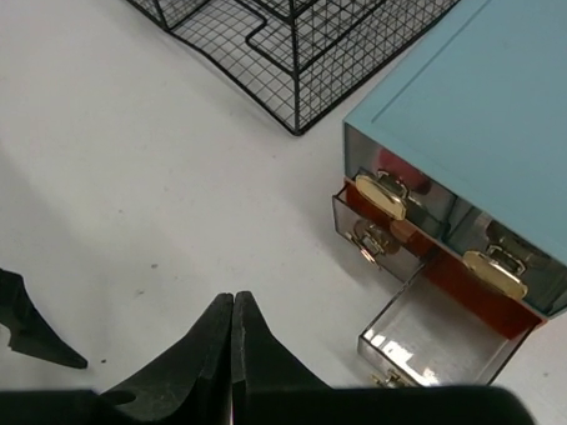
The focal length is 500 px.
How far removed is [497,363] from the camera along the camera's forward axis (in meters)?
0.371

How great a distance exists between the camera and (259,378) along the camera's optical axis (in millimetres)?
81

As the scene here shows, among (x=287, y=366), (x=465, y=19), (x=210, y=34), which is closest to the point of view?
(x=287, y=366)

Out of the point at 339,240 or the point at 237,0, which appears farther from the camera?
the point at 237,0

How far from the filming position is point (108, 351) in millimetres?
408

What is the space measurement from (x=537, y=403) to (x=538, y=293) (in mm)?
117

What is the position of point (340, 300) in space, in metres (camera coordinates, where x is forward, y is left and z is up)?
(0.405, -0.046, -0.072)

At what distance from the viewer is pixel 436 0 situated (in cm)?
53.3

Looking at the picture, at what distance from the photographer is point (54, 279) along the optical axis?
0.444 meters

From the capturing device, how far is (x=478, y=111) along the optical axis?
29.8 cm

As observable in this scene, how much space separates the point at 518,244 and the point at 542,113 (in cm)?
8.0

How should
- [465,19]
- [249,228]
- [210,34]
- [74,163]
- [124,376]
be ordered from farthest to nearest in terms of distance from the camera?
[210,34]
[74,163]
[249,228]
[124,376]
[465,19]

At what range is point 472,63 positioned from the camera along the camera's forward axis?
313 millimetres

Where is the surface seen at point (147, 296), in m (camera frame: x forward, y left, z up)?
(0.426, 0.120, -0.074)

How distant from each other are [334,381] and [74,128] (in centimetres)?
37.3

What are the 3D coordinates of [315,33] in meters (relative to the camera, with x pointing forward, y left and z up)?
(0.535, -0.033, 0.189)

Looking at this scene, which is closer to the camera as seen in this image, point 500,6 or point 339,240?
point 500,6

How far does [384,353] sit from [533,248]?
138 millimetres

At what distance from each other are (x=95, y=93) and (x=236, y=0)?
188 millimetres

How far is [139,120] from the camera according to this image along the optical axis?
1.686 feet

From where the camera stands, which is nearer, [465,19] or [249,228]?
[465,19]

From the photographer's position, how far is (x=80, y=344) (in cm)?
41.4

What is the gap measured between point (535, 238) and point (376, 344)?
0.165 meters
